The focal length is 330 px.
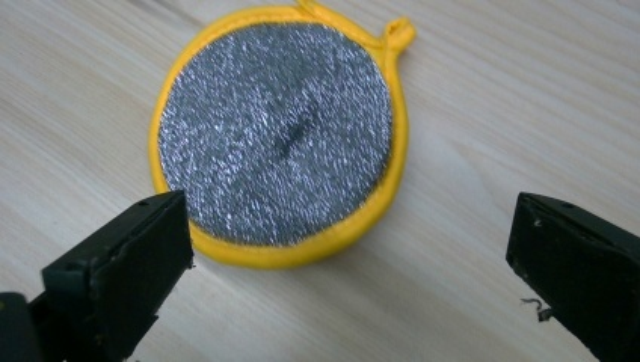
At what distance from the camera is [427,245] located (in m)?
0.16

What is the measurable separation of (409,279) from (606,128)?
129 millimetres

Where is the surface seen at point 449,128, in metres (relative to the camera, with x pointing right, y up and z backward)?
(0.068, 0.027, -0.170)

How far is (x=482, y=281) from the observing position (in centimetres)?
15.4

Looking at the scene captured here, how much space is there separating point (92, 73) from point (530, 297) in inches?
9.95

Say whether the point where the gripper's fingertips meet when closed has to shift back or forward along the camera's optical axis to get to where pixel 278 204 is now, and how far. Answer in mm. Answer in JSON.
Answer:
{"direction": "forward", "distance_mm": 25}

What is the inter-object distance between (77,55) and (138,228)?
0.17 metres

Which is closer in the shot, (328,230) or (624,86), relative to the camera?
(328,230)

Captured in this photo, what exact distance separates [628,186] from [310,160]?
15.9cm

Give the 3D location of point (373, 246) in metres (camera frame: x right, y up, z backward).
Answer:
(0.026, -0.031, -0.158)

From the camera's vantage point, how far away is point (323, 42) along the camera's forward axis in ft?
0.49

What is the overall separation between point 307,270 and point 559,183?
5.22 inches

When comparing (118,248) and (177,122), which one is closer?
(118,248)

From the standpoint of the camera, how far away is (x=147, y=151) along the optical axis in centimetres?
16.9

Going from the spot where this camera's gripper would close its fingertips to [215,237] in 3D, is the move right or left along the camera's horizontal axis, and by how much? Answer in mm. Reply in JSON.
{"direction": "left", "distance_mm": 53}

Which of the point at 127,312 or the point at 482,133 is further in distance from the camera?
the point at 482,133

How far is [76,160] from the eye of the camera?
0.555ft

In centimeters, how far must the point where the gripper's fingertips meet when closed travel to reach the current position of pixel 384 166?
3.8

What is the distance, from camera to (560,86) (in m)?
0.17

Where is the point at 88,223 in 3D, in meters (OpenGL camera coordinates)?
(-0.115, -0.021, -0.163)

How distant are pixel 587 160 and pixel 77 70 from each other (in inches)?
10.82

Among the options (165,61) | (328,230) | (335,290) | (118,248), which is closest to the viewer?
(118,248)

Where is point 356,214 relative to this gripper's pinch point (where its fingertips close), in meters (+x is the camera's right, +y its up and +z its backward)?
(0.007, -0.005, -0.023)

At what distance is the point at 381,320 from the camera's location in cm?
15.1

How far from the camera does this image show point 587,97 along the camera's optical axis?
17.2 cm

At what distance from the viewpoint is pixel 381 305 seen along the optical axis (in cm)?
15.2

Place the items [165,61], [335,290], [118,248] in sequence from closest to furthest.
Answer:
[118,248] < [335,290] < [165,61]
